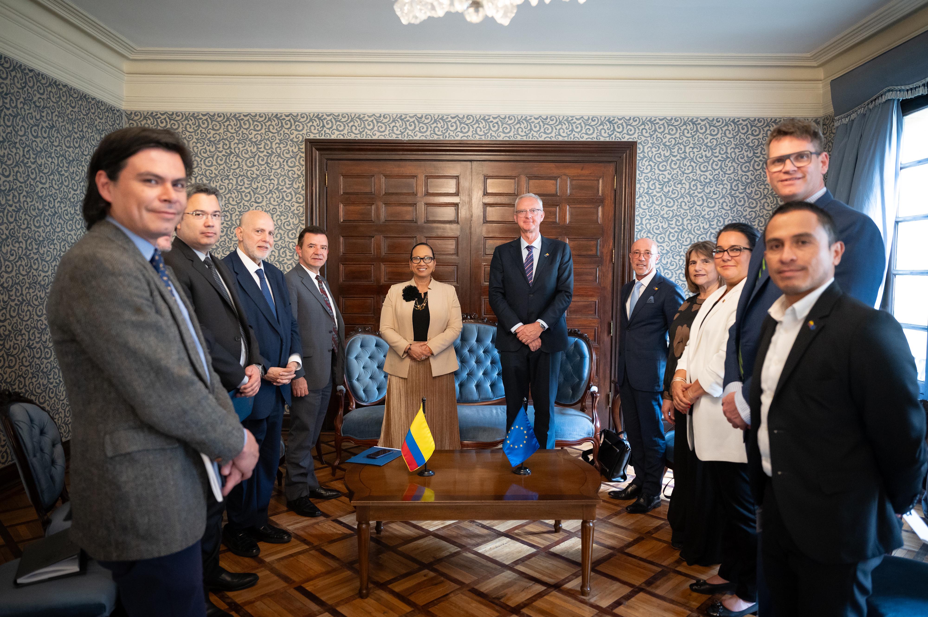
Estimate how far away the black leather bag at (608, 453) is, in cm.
333.0
